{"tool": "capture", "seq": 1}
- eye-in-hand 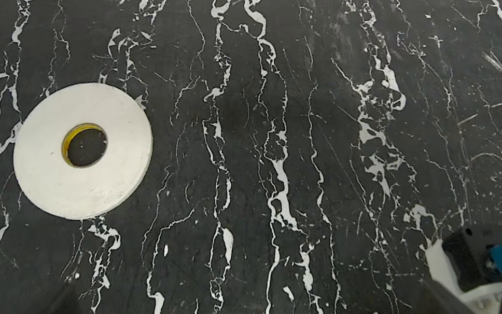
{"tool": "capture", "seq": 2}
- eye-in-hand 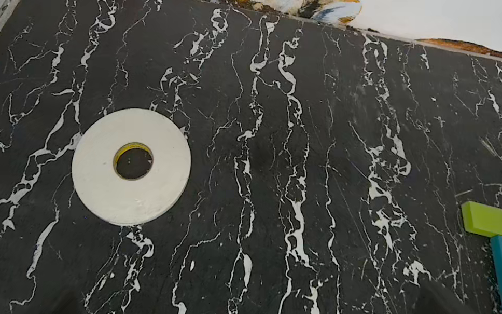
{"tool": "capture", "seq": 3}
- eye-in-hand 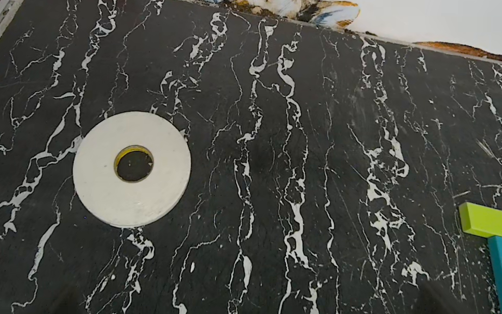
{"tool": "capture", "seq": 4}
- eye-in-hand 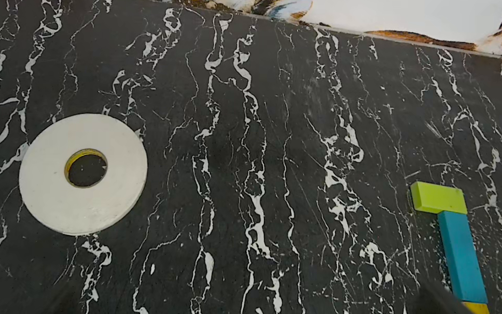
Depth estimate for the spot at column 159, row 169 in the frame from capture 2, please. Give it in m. around 0.377 m
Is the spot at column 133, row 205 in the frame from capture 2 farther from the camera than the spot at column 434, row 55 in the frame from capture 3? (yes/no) no
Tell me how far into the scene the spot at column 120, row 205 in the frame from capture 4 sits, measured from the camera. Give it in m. around 0.358 m
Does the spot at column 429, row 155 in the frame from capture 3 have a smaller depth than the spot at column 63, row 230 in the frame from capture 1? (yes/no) no
